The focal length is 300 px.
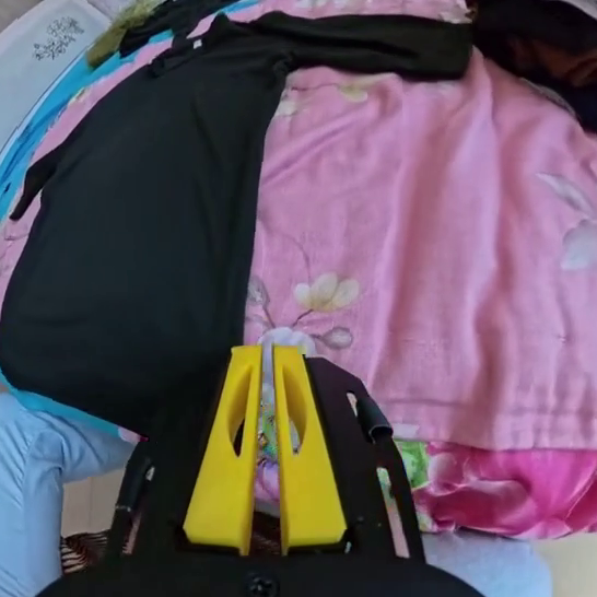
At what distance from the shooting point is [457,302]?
165mm

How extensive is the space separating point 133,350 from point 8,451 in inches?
13.37

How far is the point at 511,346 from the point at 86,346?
1.120 feet

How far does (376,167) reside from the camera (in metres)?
0.21

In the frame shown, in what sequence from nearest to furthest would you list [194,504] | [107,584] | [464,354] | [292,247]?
[107,584], [194,504], [464,354], [292,247]

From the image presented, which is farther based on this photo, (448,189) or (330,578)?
(448,189)

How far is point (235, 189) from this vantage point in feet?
0.79

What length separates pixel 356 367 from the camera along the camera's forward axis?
0.17m

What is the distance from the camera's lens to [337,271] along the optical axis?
0.20 metres

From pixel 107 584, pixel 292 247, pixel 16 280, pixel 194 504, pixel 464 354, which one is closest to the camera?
pixel 107 584

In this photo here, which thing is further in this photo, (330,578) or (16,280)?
(16,280)

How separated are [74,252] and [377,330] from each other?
13.38 inches

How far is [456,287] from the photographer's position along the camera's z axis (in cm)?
16.8

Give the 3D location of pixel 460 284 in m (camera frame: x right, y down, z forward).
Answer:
(0.095, -0.010, 0.167)

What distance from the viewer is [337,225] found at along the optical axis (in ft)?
0.69

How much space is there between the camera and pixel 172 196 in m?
0.26

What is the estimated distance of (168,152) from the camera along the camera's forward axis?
286 millimetres

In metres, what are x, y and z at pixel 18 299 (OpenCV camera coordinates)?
(-0.409, -0.016, 0.332)

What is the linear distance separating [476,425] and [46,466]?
1.850 ft

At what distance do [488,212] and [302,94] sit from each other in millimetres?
217

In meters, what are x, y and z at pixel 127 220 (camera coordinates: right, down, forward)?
(-0.167, -0.083, 0.272)

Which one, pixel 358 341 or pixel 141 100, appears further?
pixel 141 100

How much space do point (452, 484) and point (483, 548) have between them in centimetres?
7.0
